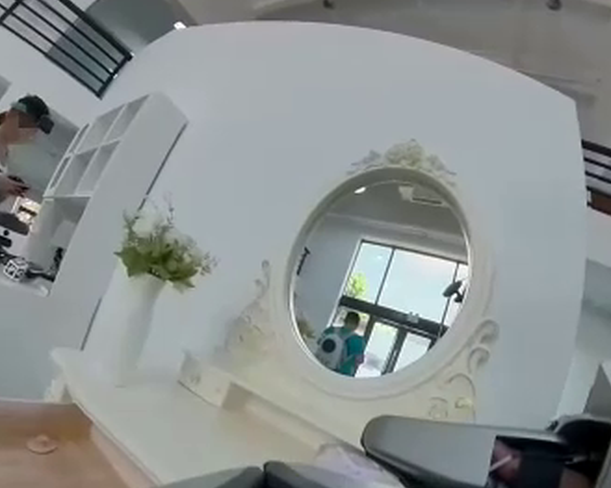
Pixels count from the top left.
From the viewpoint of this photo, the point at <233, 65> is 1584 mm away.
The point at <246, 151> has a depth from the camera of 1134 mm.
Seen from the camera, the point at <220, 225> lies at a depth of 997 mm.
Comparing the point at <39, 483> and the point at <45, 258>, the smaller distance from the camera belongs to the point at <39, 483>.
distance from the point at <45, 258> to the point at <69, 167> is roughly 603 mm
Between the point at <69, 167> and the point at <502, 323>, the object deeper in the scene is the point at <69, 167>.
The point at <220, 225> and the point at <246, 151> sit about 343 mm from each other.
